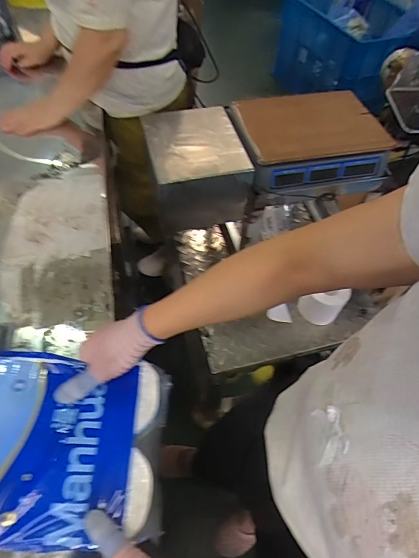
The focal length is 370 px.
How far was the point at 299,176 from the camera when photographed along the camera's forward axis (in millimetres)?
835

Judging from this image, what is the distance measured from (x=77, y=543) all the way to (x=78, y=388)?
15.6 cm

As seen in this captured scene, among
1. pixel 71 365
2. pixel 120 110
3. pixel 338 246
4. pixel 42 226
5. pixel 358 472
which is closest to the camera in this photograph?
pixel 358 472

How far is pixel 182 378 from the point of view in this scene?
4.122 feet

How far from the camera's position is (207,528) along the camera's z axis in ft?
3.500

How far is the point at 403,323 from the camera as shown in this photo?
0.242 metres

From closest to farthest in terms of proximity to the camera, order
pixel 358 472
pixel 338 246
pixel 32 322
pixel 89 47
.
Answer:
1. pixel 358 472
2. pixel 338 246
3. pixel 32 322
4. pixel 89 47

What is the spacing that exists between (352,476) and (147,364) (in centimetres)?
29.9

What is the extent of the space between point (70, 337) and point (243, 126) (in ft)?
1.974

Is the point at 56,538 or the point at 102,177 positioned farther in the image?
the point at 102,177

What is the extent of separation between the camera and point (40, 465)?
397 millimetres

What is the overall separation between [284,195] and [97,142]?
0.469 meters

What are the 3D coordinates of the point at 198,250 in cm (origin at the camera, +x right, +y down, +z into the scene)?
(-3.3, -8.7, 113.0)

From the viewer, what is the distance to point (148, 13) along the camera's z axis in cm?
85.7

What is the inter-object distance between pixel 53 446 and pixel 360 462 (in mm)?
332

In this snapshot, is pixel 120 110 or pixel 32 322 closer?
pixel 32 322

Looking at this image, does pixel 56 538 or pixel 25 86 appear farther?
pixel 25 86

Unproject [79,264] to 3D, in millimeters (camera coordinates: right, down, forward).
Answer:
(-242, -28, 684)

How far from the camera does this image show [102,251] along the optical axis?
0.721m

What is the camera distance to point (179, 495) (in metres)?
1.112

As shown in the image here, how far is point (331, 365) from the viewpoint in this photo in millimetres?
288

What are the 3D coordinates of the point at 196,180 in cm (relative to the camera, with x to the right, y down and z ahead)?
(-2.8, -20.3, 76.4)

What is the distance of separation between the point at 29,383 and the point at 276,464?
306 millimetres
